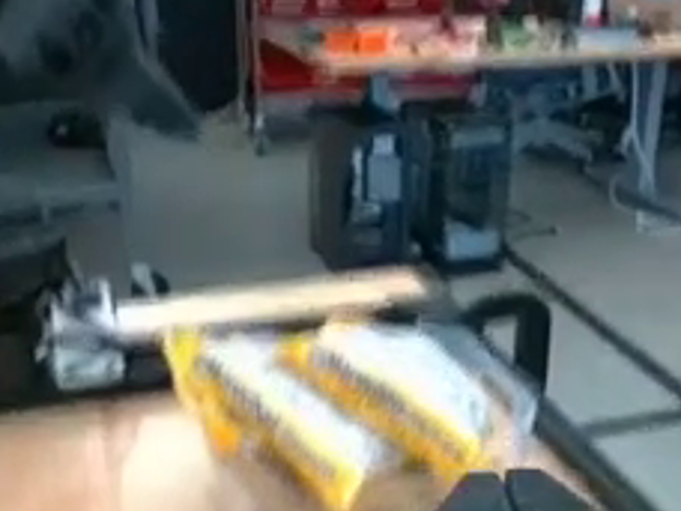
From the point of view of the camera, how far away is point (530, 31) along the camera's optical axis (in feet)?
11.51

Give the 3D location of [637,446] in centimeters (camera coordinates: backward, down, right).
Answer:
(-223.5, 45.7, 71.1)

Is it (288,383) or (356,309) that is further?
(356,309)

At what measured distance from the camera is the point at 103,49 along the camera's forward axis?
0.59 m

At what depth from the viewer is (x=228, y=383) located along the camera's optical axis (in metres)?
0.53

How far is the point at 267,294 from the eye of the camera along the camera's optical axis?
3.132ft

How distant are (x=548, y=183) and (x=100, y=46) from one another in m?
3.80

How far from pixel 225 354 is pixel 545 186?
3.79 metres

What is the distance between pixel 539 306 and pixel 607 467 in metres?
0.23

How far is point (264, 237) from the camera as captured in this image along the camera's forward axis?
3526 millimetres

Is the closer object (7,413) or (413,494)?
(413,494)

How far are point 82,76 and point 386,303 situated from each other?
37.8 cm

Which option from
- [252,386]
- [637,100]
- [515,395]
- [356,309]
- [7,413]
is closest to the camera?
[252,386]

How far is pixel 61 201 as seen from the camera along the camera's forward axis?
2969 mm

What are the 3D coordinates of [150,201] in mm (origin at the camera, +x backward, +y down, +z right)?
(-3899, -203, -741)

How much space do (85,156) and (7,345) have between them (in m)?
2.62

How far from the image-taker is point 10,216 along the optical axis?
27.80 inches

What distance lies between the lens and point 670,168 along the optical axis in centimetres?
437.8

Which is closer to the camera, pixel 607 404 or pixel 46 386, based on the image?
pixel 46 386

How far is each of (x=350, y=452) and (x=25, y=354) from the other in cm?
32.7

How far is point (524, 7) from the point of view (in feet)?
11.76

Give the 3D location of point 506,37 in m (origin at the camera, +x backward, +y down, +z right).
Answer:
(-3.416, -0.753, 0.583)

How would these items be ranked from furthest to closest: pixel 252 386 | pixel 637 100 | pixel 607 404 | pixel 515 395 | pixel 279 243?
pixel 637 100 > pixel 279 243 > pixel 607 404 > pixel 515 395 > pixel 252 386
